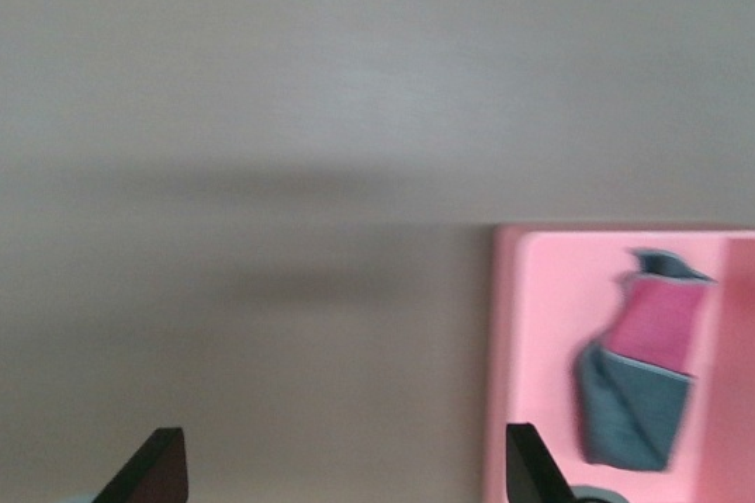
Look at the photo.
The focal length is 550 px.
(1) Figure out the distance from the fingertips to the cloth located at 643,374. Answer in a sentence.
Solution: I estimate 0.420 m.
